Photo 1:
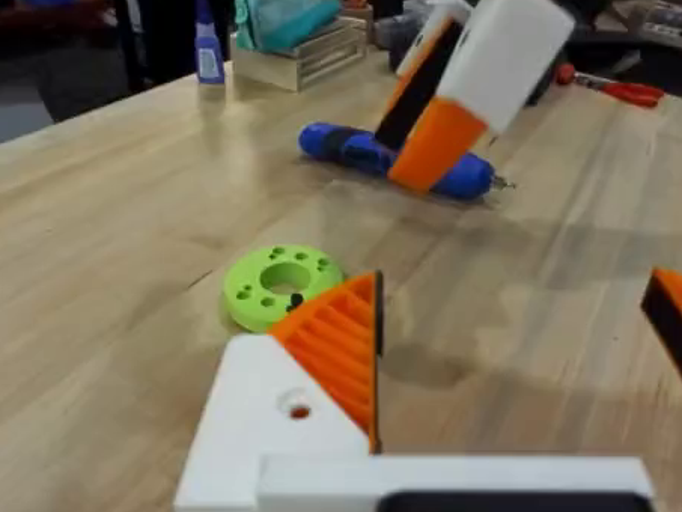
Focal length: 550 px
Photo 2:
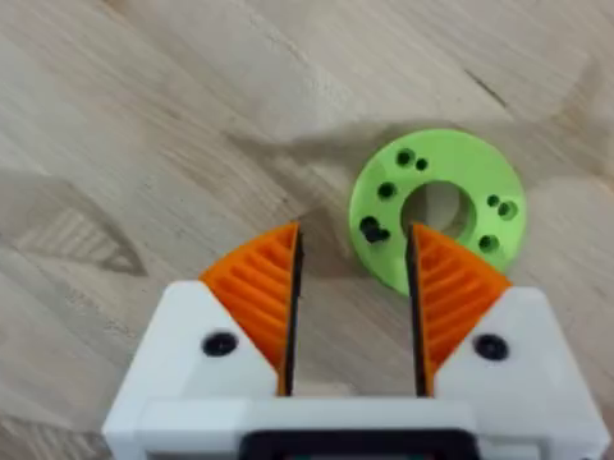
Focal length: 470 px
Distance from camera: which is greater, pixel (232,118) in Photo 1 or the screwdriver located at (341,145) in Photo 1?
pixel (232,118) in Photo 1

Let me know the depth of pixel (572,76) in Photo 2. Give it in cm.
24 cm

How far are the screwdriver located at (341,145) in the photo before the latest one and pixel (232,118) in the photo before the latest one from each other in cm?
18 cm

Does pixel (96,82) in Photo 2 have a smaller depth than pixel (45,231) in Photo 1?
yes

